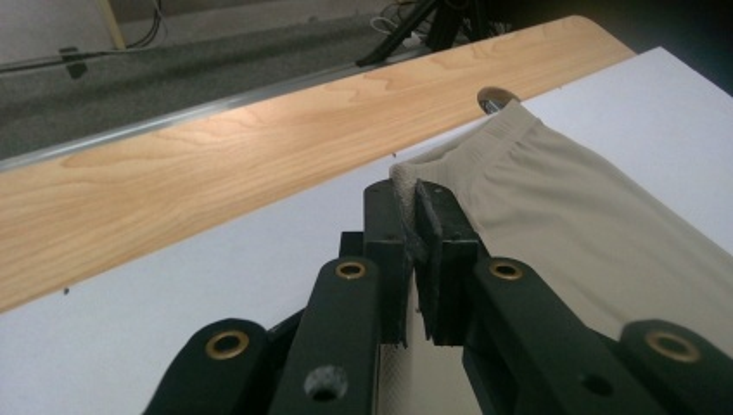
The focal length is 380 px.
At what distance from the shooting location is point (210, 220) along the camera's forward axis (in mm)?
234

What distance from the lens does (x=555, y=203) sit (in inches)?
10.45

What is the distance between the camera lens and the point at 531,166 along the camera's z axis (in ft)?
0.916

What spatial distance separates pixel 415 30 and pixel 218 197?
1.393m

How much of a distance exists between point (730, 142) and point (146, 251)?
1.630ft

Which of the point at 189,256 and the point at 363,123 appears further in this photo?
the point at 363,123

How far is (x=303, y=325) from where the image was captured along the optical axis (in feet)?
0.190

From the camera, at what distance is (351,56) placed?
56.66 inches

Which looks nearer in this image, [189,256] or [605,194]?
[189,256]

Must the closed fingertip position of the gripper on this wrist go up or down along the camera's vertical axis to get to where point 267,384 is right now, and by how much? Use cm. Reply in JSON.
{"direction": "down", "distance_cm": 2.0}

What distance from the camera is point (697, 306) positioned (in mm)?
241

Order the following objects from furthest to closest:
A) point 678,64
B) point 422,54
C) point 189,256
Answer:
point 422,54, point 678,64, point 189,256

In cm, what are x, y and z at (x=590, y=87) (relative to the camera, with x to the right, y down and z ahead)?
(22.0, -11.6, 36.2)

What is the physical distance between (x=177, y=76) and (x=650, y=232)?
131.7 cm

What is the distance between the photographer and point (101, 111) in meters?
1.081

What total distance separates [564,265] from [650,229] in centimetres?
8.9

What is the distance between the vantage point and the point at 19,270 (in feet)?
0.644

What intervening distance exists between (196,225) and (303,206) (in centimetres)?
6.8

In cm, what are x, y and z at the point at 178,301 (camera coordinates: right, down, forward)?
(-9.2, 4.7, 18.4)

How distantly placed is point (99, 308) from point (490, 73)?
373 mm

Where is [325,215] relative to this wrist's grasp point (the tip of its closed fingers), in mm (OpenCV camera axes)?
(-34, -1, 115)

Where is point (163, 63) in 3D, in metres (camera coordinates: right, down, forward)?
(-0.665, -0.475, 1.228)

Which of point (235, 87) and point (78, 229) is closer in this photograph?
point (78, 229)

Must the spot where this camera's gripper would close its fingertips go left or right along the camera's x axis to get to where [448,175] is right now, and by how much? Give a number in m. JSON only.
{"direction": "right", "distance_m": 0.047}

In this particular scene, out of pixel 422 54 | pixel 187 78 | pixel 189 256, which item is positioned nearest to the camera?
pixel 189 256

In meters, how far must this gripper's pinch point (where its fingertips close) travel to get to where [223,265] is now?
0.124

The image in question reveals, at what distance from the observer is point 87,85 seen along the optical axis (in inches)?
44.23
